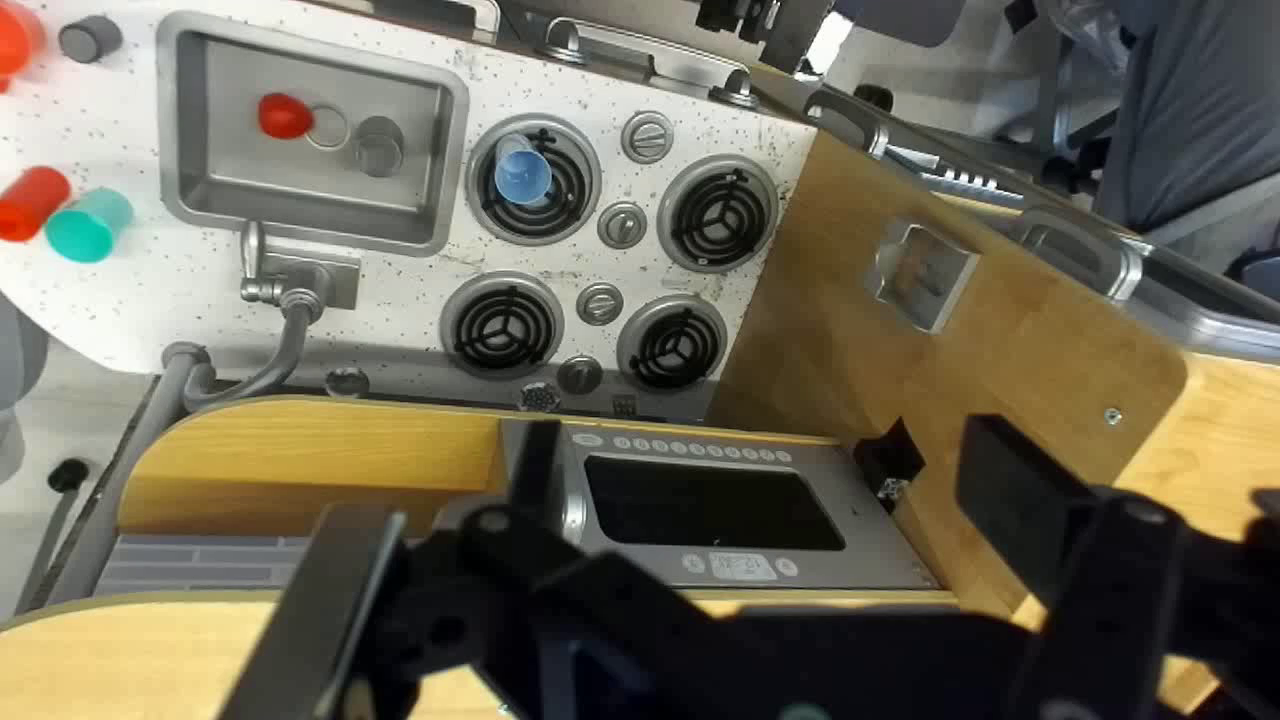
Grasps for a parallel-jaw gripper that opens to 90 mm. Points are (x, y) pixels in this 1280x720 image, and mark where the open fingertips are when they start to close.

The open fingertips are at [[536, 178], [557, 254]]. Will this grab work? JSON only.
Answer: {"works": false, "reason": "finger_hits_object"}

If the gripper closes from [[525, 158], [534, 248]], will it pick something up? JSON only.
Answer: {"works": false, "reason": "finger_hits_object"}

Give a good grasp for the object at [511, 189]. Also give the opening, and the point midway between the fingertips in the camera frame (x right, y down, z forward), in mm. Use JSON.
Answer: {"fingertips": [[484, 175], [558, 161]], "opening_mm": 66, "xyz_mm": [-102, -168, 643]}

